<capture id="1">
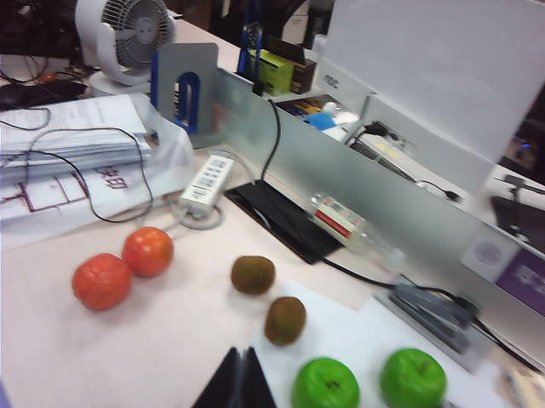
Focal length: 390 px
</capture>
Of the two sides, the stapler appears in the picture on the right.
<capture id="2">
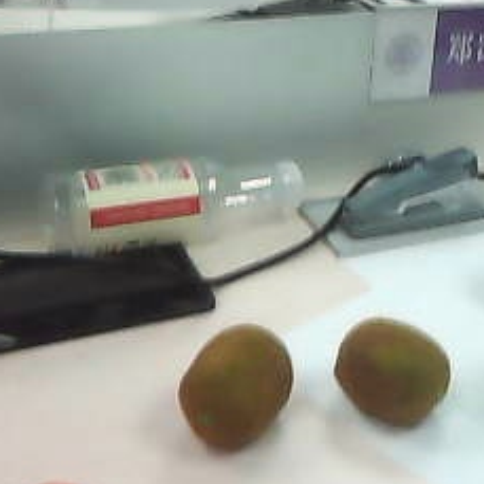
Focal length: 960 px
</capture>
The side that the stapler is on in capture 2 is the right.
